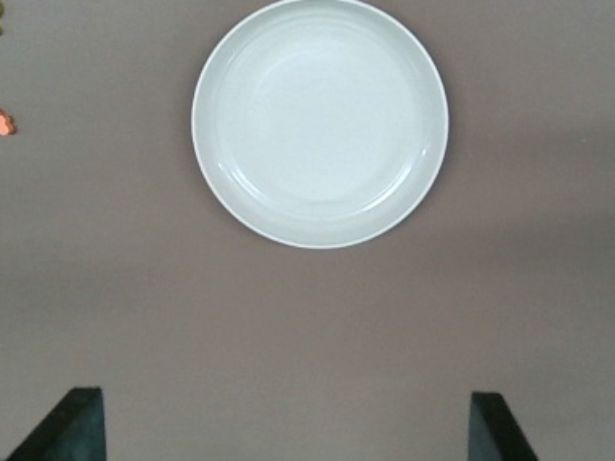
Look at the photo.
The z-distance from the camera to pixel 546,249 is 52.4 cm.
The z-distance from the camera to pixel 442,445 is 59.6 cm.
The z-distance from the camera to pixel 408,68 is 46.6 cm.
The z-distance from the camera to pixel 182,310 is 56.2 cm.
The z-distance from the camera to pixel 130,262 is 54.9 cm.
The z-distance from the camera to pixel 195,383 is 58.6 cm.
